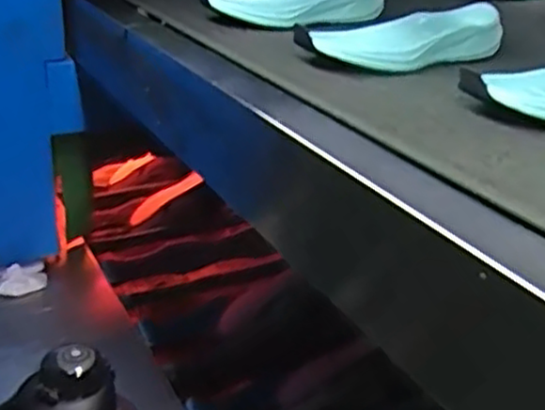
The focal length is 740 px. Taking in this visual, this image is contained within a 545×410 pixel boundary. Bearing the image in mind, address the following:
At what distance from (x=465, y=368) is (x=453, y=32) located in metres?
0.314

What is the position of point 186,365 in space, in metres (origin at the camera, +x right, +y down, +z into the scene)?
(-0.119, 0.221, 1.023)

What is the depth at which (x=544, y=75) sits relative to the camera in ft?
1.934

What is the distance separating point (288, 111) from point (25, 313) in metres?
0.680

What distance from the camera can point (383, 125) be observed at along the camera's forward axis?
0.530m

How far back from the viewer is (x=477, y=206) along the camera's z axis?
1.335 ft

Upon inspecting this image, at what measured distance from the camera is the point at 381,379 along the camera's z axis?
938 millimetres

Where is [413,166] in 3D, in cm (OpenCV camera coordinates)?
(8.7, -2.3, 45.5)

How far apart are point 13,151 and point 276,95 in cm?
71.4

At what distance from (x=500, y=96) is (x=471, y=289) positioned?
0.212 m

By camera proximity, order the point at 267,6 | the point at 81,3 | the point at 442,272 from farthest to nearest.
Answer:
the point at 81,3, the point at 267,6, the point at 442,272

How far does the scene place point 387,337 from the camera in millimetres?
695

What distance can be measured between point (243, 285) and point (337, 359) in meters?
0.286

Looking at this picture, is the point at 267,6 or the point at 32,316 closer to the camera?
the point at 267,6

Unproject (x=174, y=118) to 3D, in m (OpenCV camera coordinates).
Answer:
(-0.092, -0.081, 0.688)

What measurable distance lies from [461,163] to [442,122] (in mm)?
79

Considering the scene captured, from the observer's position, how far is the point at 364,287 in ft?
2.381

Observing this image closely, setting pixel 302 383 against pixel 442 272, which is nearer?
pixel 442 272

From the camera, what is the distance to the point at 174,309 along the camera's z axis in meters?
1.192

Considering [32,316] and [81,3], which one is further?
[32,316]

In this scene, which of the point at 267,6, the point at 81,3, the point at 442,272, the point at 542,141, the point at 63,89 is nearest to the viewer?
the point at 542,141

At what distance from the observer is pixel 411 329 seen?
69.4 centimetres

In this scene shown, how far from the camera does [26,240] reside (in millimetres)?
1330
